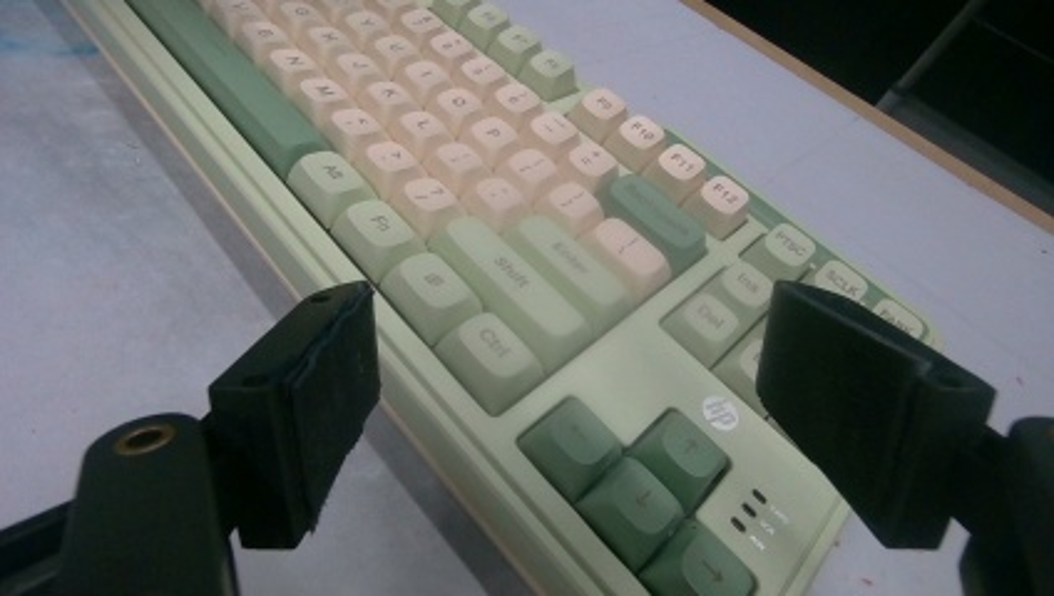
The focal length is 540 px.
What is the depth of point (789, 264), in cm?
16.9
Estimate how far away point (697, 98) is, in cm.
31.6
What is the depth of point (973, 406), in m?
0.064
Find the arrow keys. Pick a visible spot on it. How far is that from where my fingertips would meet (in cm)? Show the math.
Where the fingertips would meet: at (568, 329), depth ≈ 11.2 cm
Arrow keys: at (647, 487), depth ≈ 11.6 cm
Ahead = object depth − fingertip depth = 11.6 − 11.2 = 0.4 cm
Right of the fingertips ≈ 1.7 cm
Down from the fingertips ≈ 3.5 cm
Total distance = √(ahead² + right² + down²) = √(0.4² + 1.7² + 3.5²) = 3.9 cm
